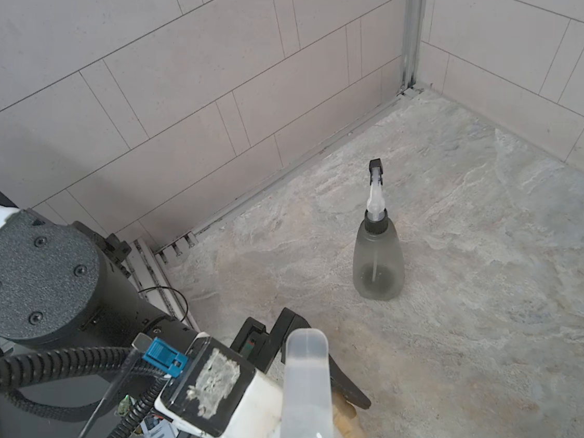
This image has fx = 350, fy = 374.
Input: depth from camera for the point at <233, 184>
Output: About 80.7 cm
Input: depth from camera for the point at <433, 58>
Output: About 83.3 cm
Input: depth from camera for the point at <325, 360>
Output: About 10.2 cm
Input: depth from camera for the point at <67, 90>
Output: About 54.9 cm
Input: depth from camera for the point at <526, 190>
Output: About 62.9 cm
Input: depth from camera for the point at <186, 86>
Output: About 64.1 cm
